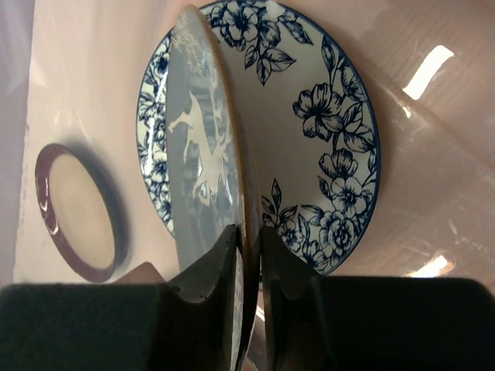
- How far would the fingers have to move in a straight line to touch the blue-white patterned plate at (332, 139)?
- It measures 8.4 cm.
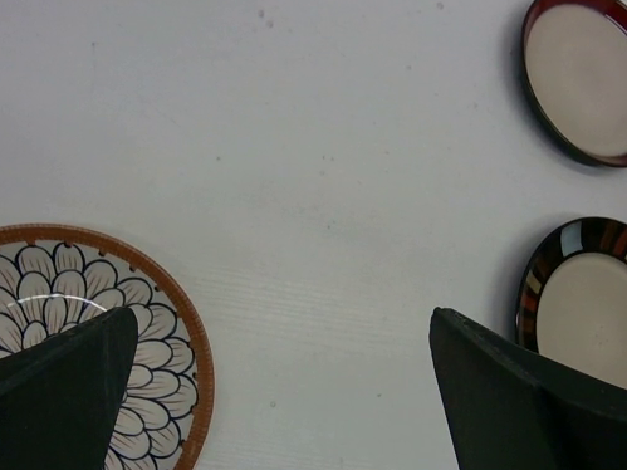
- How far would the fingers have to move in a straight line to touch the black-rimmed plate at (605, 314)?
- It measures 41.7 cm.
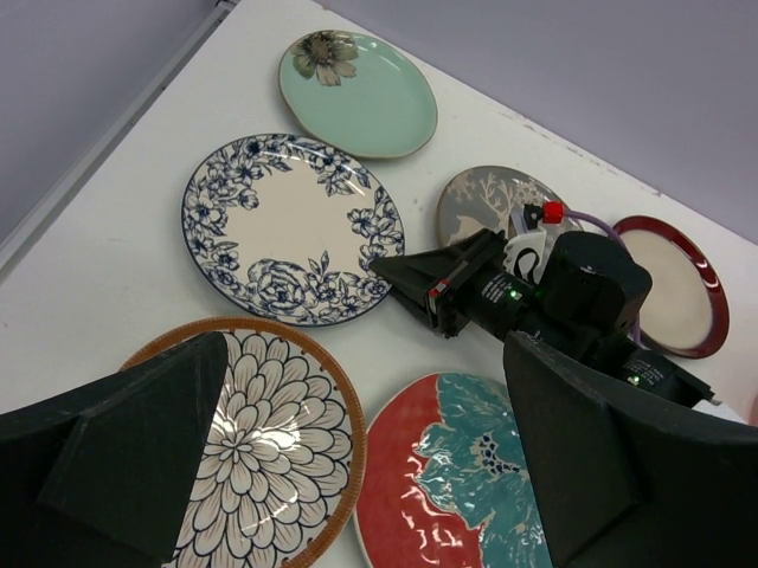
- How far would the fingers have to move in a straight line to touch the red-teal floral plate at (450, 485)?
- It measures 30.4 cm.
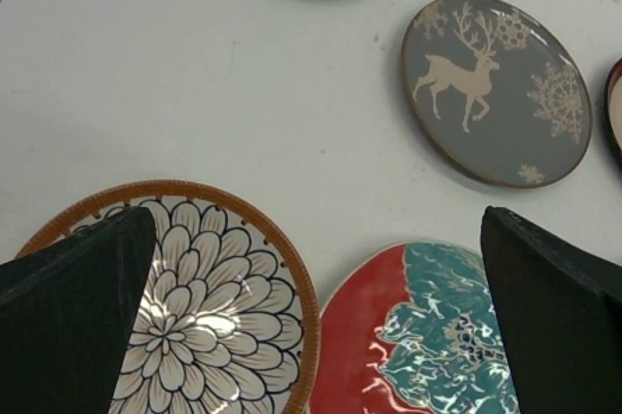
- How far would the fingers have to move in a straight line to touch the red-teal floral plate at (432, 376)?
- It measures 30.2 cm.
